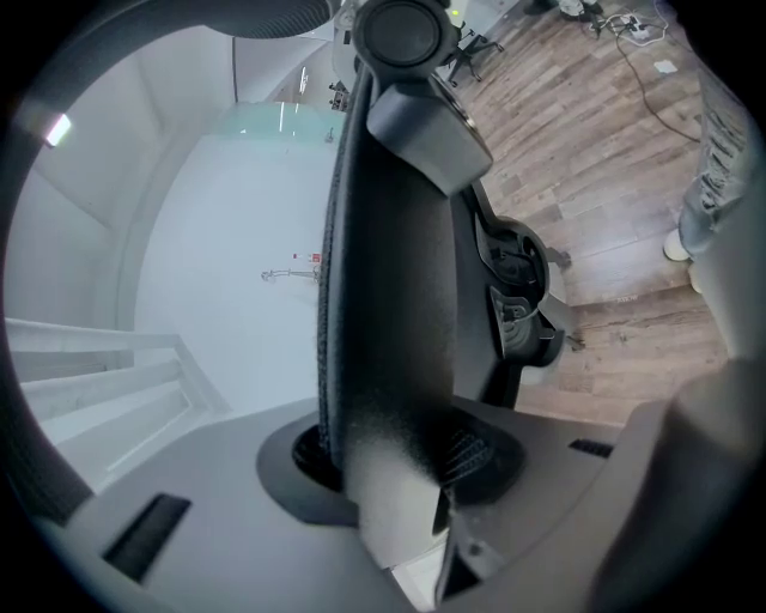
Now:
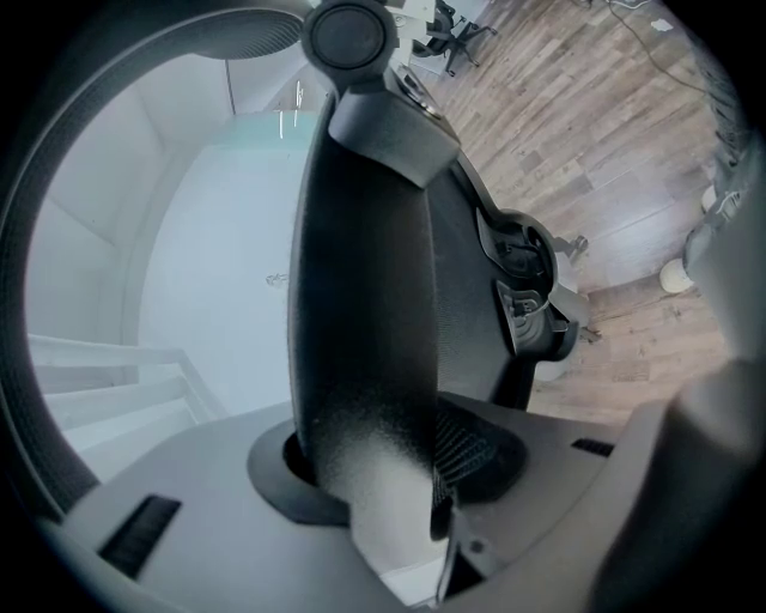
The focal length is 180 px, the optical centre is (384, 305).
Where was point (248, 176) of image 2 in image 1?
[249, 174]
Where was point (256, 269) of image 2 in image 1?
[255, 267]
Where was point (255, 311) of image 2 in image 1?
[253, 305]
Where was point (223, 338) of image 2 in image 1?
[223, 328]
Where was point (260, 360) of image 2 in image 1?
[256, 349]
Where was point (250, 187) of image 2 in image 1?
[251, 186]
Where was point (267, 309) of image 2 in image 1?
[264, 303]
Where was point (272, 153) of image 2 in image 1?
[273, 152]
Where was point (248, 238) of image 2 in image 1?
[248, 237]
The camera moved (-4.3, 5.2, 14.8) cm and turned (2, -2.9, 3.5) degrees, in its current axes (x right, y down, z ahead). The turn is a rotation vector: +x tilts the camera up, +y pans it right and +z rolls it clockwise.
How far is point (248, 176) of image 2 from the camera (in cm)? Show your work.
In image 1: (249, 174)
Lens distortion: too large to triangulate
Depth by eye ≈ 114.2 cm
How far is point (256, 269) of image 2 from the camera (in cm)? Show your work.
In image 1: (255, 267)
Lens distortion: too large to triangulate
Depth by eye ≈ 103.7 cm
